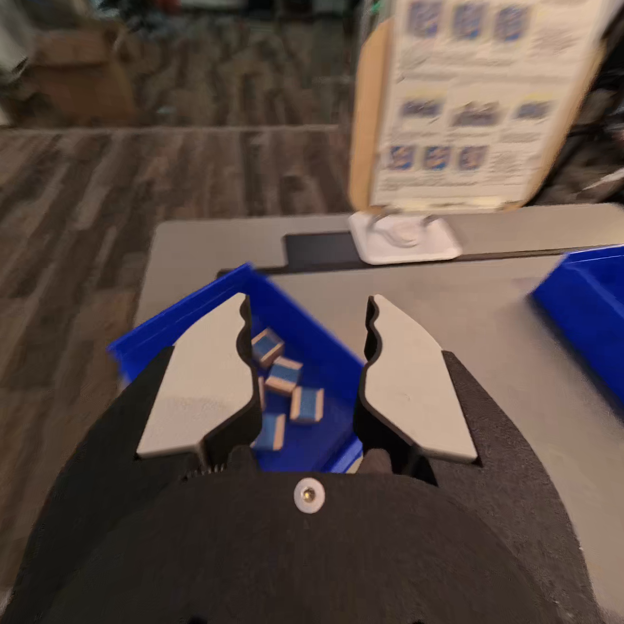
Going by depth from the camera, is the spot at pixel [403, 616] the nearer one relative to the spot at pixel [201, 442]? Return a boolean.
True

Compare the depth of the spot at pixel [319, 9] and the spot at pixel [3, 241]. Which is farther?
spot at pixel [319, 9]

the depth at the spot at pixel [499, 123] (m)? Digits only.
0.389

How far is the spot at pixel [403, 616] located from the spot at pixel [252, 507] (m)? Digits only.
0.027

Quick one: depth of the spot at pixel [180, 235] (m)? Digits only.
0.563

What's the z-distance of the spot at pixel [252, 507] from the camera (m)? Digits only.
0.047

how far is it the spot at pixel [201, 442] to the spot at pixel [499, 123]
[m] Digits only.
0.544

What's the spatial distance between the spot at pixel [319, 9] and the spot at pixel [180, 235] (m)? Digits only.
6.349

